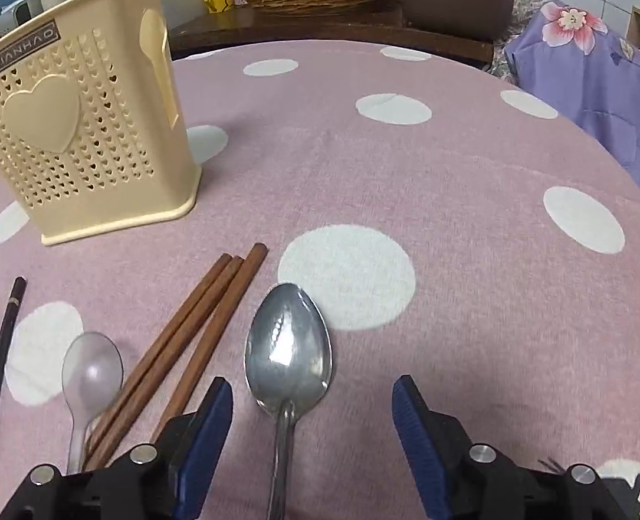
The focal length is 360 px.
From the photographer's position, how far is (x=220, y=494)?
0.116 meters

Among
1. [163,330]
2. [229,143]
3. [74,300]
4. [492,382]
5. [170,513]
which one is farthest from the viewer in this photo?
[229,143]

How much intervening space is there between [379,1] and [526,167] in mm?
648

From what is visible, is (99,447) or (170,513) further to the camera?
(99,447)

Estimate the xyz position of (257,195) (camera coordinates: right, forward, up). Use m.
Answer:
(-0.041, 0.234, 0.043)

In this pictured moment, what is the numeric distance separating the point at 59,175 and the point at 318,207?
170 mm

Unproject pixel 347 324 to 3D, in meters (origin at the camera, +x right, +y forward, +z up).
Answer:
(0.013, 0.166, -0.030)

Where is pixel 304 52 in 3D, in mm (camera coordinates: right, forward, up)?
(-21, 448, 290)

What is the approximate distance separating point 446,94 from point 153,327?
0.346m

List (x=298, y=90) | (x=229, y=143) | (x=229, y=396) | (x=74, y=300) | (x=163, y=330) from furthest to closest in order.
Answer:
(x=298, y=90) → (x=229, y=143) → (x=74, y=300) → (x=163, y=330) → (x=229, y=396)

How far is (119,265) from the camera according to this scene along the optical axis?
0.200 m

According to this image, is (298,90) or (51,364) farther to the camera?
(298,90)

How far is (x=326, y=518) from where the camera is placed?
10.9 cm

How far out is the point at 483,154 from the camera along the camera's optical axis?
0.853 ft

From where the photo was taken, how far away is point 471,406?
0.443ft

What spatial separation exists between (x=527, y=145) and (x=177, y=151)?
280 millimetres

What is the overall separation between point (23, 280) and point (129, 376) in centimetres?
13.4

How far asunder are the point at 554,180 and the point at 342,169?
0.555 ft

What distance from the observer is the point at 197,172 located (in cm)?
25.1

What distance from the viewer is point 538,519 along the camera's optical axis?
5.7 cm

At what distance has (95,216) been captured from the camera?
0.214 metres

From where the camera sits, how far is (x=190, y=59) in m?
0.490

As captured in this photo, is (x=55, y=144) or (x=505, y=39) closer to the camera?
(x=55, y=144)
